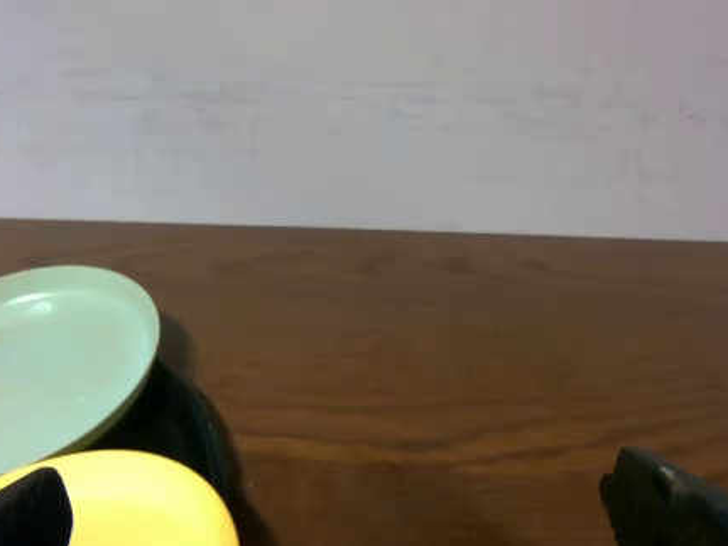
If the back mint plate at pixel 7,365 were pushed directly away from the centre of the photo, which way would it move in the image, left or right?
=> Left
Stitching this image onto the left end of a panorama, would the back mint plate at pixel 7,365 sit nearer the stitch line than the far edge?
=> No
